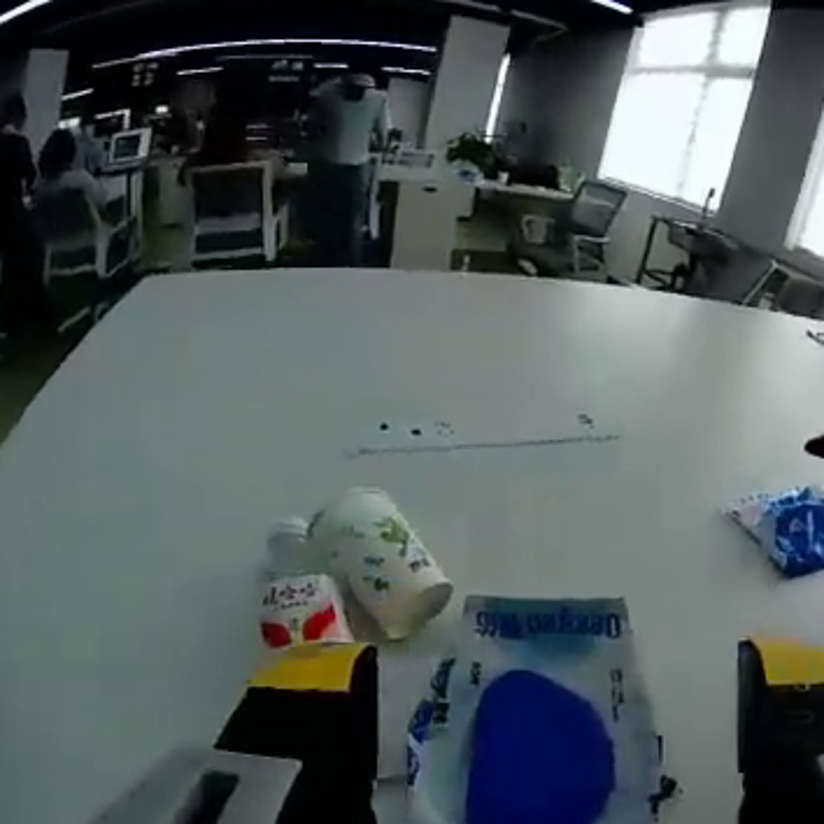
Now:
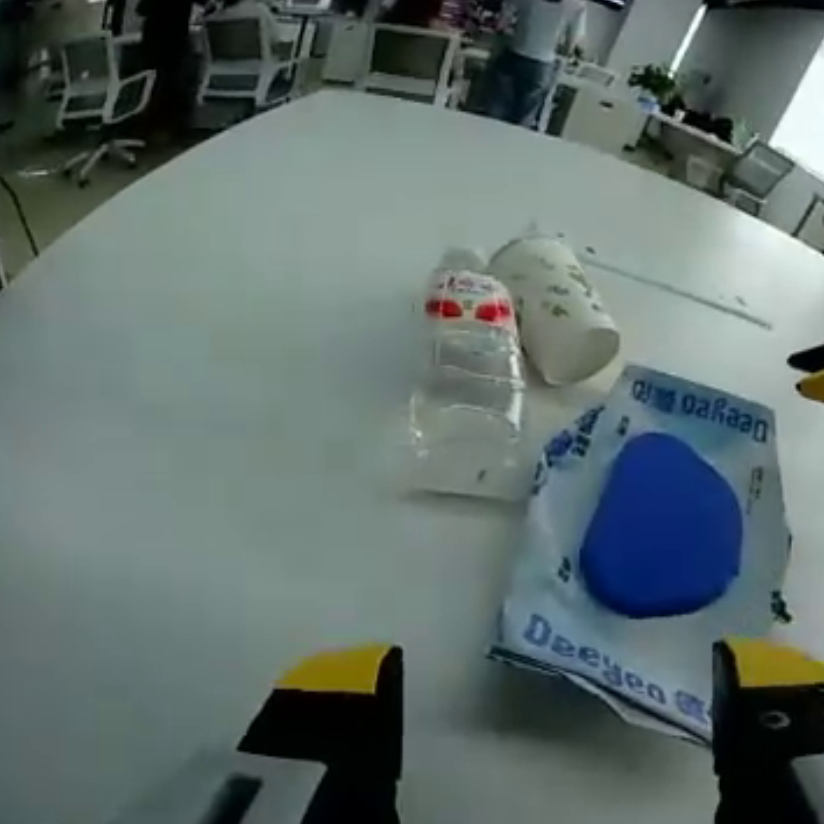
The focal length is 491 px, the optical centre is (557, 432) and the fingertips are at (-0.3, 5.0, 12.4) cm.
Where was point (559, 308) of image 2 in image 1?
[380, 581]
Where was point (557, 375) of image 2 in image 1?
[401, 630]
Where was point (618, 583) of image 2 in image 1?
out of view
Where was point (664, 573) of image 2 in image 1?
[545, 813]
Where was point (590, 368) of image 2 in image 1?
[431, 611]
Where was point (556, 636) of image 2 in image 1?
out of view
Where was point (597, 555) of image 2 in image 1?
[479, 821]
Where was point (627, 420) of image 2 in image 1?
[478, 665]
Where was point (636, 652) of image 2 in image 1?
out of view
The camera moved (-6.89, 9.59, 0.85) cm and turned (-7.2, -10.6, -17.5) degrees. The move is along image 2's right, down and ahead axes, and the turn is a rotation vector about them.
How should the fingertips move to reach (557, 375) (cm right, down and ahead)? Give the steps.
Match in image 1: (401, 630)
Lens distortion: too large to triangulate
Estimated depth: about 29.8 cm
Right of the camera = (x - centre x) * depth / focal length = (557 - 557) * 29.8 / 491 = 0.0 cm
Down from the camera = (y - centre y) * depth / focal length = (375 - 432) * 29.8 / 491 = -3.5 cm
From the fingertips = (right, down, depth) - fingertips = (0.0, -3.5, 29.8) - (-0.3, 5.0, 12.4) = (0.3, -8.5, 17.4) cm
Is that point where the fingertips would close? no
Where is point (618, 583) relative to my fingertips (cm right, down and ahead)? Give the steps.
Match in image 1: out of view, so can't triangulate
Estimated depth: about 19.0 cm
Right of the camera: about 2.4 cm
Down from the camera: about 6.0 cm
From the fingertips = (right, down, depth) - fingertips = (2.4, 6.0, 19.0) - (-0.3, 5.0, 12.4) = (2.7, 1.0, 6.6) cm
Is that point where the fingertips would close? no
